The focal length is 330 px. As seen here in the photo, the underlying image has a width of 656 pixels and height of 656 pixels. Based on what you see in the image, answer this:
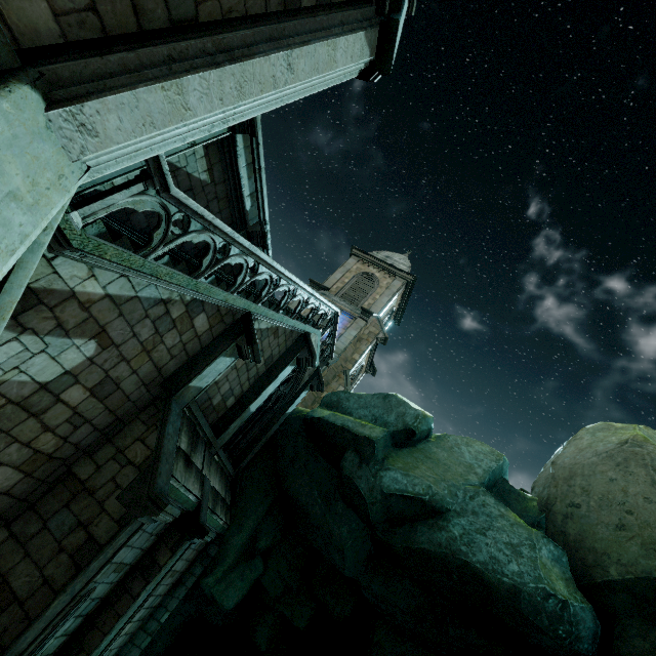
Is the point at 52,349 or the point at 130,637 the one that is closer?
the point at 52,349

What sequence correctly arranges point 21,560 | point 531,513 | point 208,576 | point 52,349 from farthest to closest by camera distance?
1. point 208,576
2. point 531,513
3. point 21,560
4. point 52,349

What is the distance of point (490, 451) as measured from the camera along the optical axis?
999 centimetres

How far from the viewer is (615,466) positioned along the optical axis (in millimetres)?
7688

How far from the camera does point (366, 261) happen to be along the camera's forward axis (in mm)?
26172

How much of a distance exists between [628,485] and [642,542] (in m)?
1.14

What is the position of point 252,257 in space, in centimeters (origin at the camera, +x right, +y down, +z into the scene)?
(-156, -145, 680)

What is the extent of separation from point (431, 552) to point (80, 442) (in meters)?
8.18

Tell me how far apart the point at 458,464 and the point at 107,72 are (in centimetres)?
1083

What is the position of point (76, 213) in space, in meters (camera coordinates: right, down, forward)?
(-2.82, -1.28, 3.68)

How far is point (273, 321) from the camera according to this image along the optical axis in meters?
9.12

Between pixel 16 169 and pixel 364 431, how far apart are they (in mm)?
9714

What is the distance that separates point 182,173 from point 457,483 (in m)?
10.5

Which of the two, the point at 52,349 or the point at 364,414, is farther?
the point at 364,414

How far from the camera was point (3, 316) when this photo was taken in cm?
305

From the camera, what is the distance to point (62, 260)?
13.0 ft

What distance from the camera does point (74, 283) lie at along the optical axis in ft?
13.8

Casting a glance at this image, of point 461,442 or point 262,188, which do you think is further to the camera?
point 461,442

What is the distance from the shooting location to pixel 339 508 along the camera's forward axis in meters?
10.0

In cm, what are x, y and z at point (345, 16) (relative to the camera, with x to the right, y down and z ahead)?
(26, -445, 469)

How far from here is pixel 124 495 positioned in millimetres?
5332

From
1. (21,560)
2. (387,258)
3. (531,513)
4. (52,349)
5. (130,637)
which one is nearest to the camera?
(52,349)

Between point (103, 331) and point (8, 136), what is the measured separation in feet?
10.8
